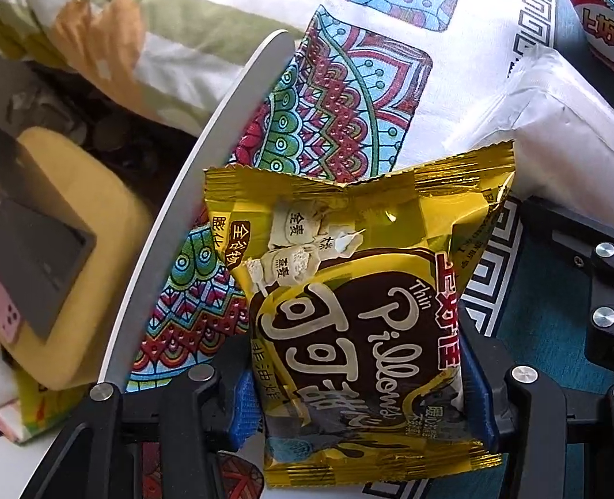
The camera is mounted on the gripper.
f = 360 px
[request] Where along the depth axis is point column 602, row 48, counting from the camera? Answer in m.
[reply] Roughly 0.119 m.
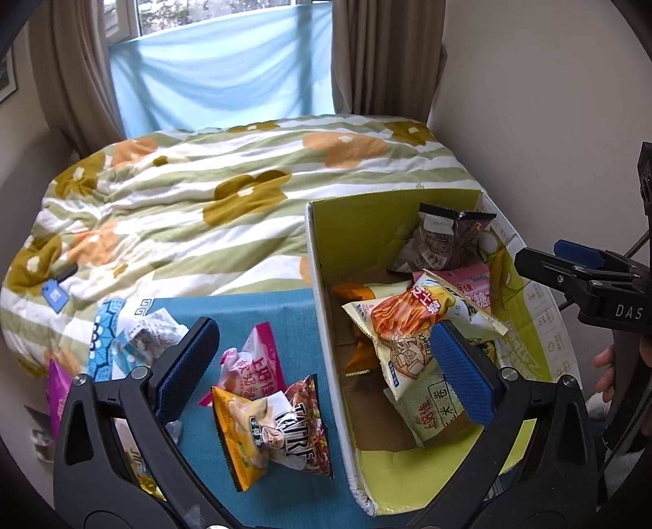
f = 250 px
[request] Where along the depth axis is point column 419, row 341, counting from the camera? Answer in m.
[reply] Roughly 0.165 m.
